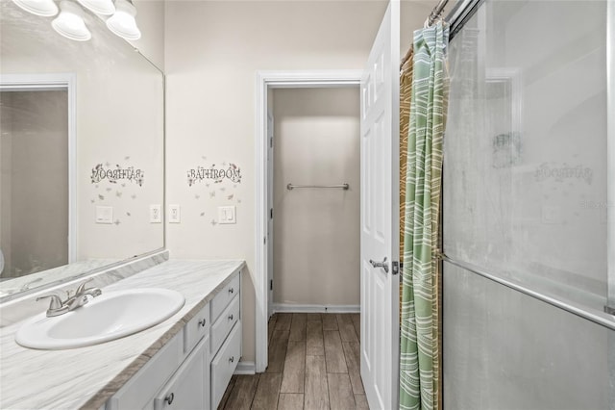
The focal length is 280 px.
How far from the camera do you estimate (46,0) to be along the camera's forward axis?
1.12 meters

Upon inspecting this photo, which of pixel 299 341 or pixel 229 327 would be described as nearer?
pixel 229 327

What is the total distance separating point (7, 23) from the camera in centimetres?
101

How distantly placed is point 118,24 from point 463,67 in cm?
171

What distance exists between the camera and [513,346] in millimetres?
902

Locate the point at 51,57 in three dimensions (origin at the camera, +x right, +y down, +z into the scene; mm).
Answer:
(-1072, -618, 1170)

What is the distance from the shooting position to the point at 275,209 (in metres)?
3.09

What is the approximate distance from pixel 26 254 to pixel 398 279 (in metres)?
1.48

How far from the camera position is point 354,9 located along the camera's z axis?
76.7 inches

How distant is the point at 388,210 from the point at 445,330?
66 centimetres

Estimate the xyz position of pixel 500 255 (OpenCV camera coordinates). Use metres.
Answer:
(0.67, 0.18, 0.97)

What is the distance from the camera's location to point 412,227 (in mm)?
1272

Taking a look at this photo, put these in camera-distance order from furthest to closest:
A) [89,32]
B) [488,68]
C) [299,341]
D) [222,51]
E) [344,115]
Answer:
[344,115] > [299,341] > [222,51] > [89,32] > [488,68]

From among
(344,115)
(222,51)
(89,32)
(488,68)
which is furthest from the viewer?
(344,115)

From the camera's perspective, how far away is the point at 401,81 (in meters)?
1.55

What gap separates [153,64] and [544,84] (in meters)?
2.07

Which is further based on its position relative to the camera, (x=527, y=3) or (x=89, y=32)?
(x=89, y=32)

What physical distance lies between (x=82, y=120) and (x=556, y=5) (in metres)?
1.80

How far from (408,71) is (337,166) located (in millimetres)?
1677

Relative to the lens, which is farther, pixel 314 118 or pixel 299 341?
pixel 314 118

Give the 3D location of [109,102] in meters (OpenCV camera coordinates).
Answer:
(-1.05, -0.54, 1.47)

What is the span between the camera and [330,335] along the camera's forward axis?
101 inches

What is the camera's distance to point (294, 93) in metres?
3.08
